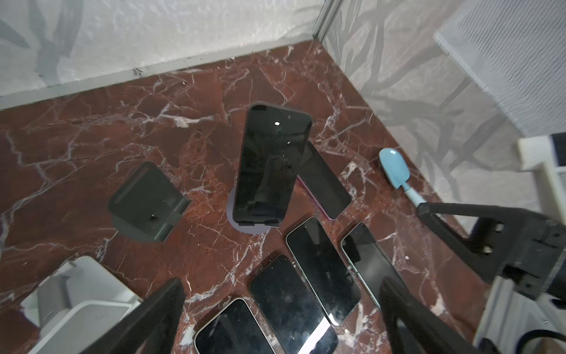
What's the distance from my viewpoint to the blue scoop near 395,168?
About 0.448 m.
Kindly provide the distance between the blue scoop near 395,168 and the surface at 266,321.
About 0.385 m.
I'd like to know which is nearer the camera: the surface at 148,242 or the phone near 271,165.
The phone near 271,165.
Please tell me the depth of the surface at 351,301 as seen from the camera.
About 0.320 m.
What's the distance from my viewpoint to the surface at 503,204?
About 0.448 m.
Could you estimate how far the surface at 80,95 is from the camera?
About 0.303 m.
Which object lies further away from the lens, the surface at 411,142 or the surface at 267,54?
The surface at 411,142.
